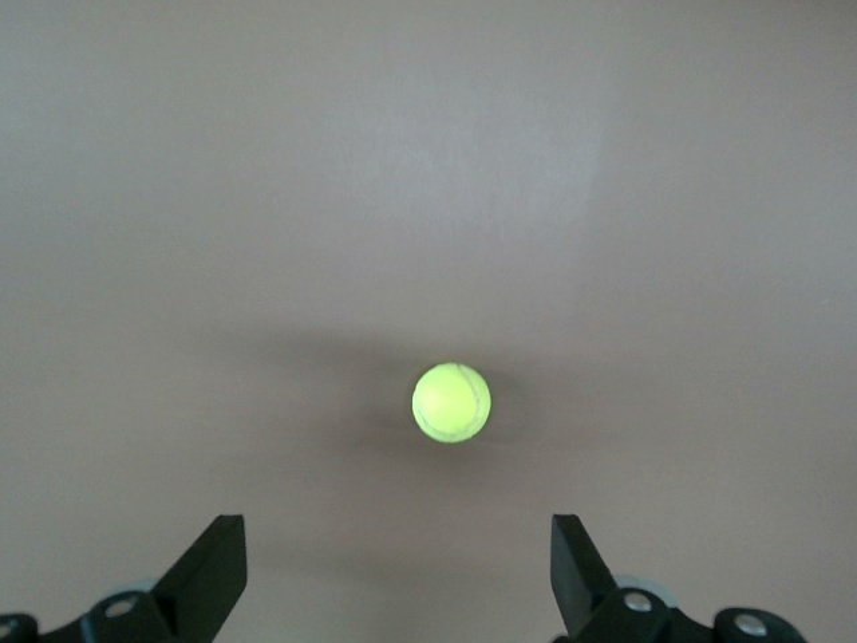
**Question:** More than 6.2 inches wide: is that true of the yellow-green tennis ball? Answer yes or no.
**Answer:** no

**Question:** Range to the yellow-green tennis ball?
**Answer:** 16.6 inches

